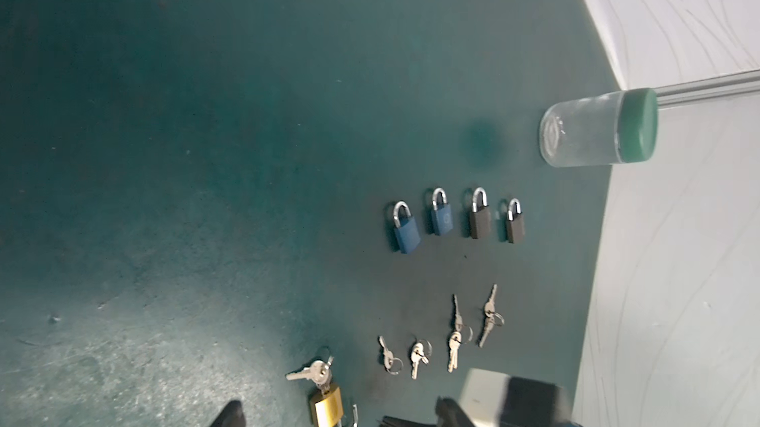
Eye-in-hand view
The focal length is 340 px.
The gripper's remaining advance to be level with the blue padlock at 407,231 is 8 inches.
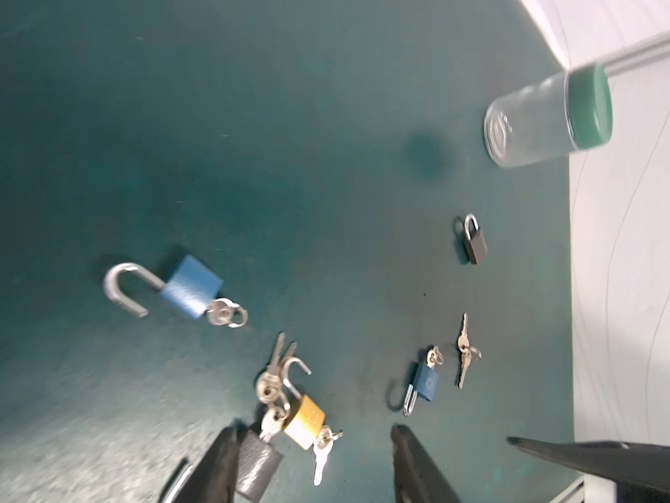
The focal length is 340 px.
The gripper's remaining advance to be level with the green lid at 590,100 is 12 inches.
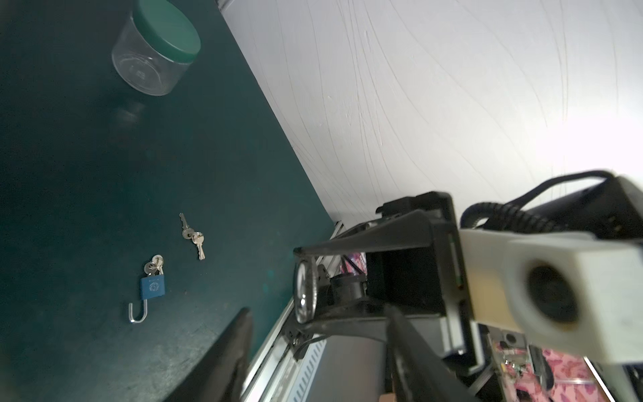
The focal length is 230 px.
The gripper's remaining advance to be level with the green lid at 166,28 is 12 inches.
